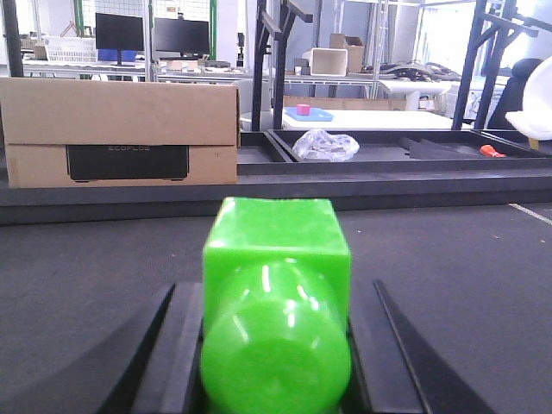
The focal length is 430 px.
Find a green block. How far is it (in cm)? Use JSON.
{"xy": [277, 357], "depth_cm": 7.8}
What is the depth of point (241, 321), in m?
0.079
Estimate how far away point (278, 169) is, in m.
1.170
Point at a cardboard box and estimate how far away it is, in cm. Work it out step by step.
Location: (95, 134)
Opposite edges: (119, 82), (119, 185)
Size in pixels = 185 - 82 = 103 px
True size ≈ 20.4 cm
Depth = focal length · true size / size in pixels = 430 · 20.4 / 103 = 85.2 cm
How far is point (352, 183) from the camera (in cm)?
97.9
